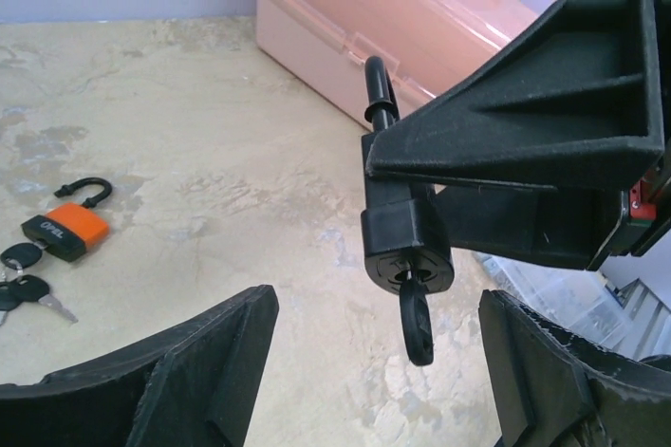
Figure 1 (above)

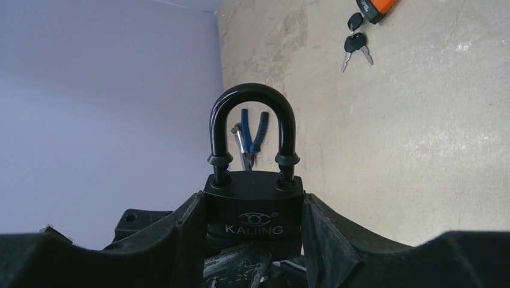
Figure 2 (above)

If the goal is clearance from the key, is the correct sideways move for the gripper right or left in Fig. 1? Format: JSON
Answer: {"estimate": "right"}
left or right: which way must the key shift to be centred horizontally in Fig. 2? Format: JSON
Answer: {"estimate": "left"}
